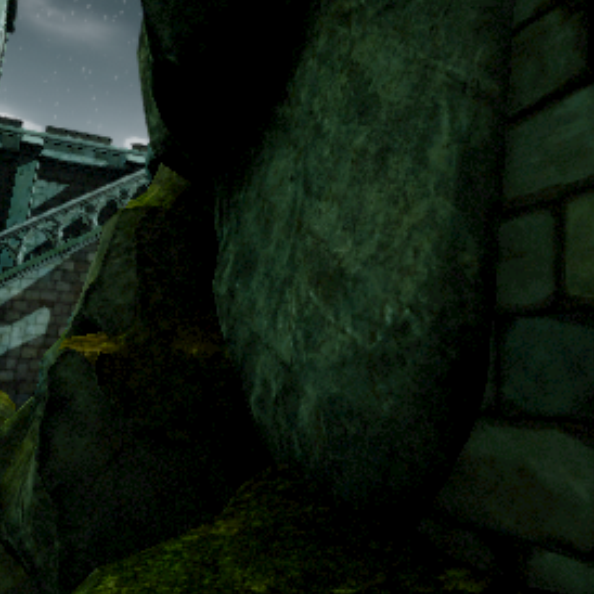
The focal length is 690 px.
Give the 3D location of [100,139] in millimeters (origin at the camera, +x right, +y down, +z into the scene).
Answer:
(-7799, -6591, 29895)

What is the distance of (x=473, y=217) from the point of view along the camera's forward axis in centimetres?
305

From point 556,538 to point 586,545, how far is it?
15 centimetres

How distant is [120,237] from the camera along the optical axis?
7859 millimetres

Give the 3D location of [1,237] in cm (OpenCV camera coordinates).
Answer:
(-847, -193, 2248)

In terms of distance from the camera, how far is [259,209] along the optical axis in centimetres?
469

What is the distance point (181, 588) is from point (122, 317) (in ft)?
15.5

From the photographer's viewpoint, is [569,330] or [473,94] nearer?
[569,330]

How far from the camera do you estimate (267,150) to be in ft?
15.6

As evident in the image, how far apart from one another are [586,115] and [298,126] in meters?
2.27

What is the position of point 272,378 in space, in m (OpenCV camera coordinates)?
(-0.11, 0.46, 4.27)

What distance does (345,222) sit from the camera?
12.4ft

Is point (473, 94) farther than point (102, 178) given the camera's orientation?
No

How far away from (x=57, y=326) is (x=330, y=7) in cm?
2025

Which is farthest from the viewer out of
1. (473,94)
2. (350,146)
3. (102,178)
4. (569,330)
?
(102,178)

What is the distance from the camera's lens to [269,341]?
169 inches

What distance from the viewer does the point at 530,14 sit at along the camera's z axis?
2.87 meters

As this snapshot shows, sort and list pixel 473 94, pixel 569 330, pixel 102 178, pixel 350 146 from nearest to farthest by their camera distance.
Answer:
pixel 569 330
pixel 473 94
pixel 350 146
pixel 102 178

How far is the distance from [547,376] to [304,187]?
2.07 m

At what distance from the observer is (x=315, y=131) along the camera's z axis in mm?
4203

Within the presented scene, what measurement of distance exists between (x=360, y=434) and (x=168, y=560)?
993 millimetres

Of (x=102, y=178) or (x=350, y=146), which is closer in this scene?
(x=350, y=146)

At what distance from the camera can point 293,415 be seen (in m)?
4.05
